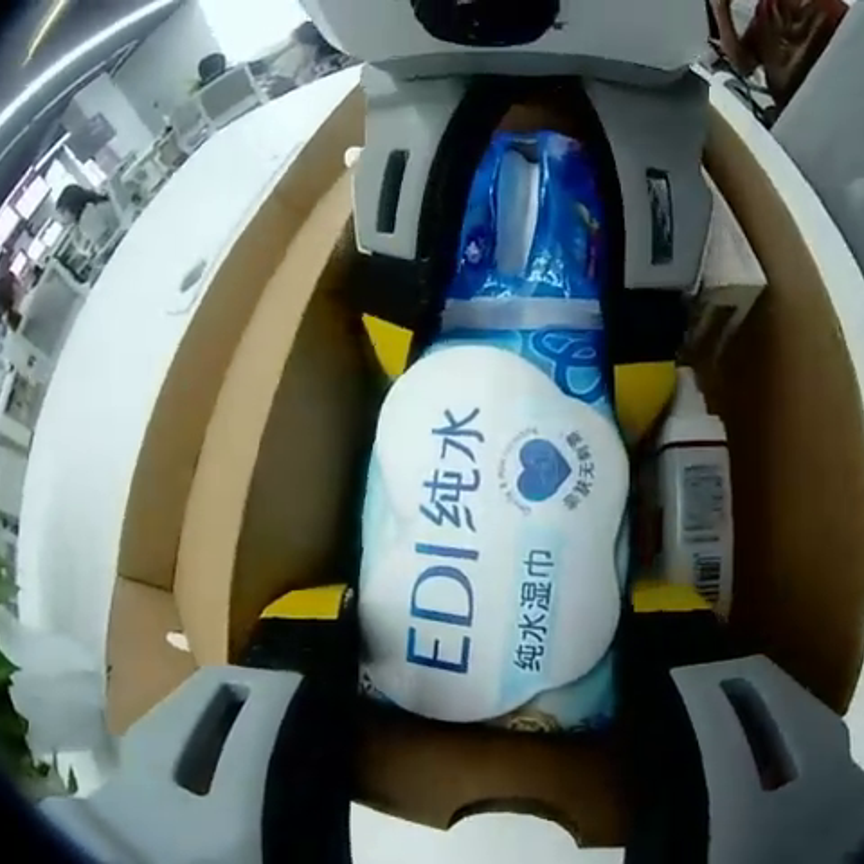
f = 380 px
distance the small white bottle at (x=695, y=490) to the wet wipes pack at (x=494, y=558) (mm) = 76
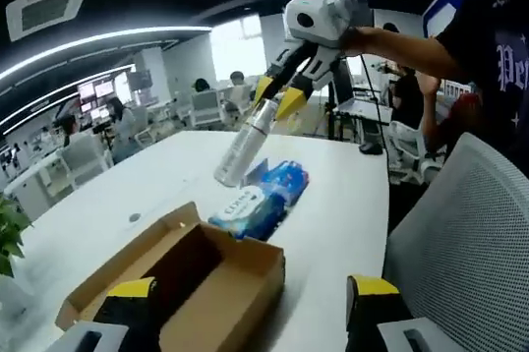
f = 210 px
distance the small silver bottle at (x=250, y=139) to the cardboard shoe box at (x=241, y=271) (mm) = 229
